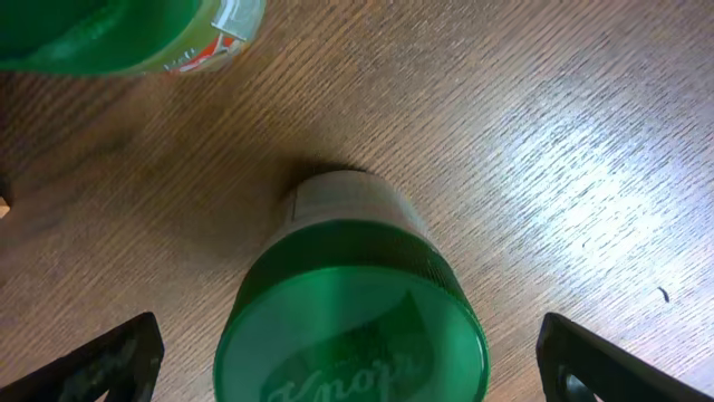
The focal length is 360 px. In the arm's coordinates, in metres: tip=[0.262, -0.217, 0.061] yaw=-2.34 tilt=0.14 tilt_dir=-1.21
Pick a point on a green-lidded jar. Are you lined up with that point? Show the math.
Green-lidded jar: pixel (351, 324)
Going straight down, the gripper lands at: (352, 332)
Offset right in the picture ≈ -0.001 m
Offset up in the picture ≈ 0.011 m
Picture right, in the arm's axes = (cos(yaw), sin(yaw)) = (cos(-2.34), sin(-2.34)) = (-0.696, -0.718)
Picture up, in the arm's axes = (-sin(yaw), cos(yaw)) = (0.718, -0.696)
Move = offset right × picture right + offset up × picture up = -0.001 × (-0.696, -0.718) + 0.011 × (0.718, -0.696) = (0.009, -0.007) m
New position = tip + move = (0.262, -0.217) + (0.009, -0.007) = (0.271, -0.224) m
Distance to move = √(0.009² + (-0.007)²) = 0.011 m
Lined up (within 0.02 m)? 0.011 < 0.02, so yes
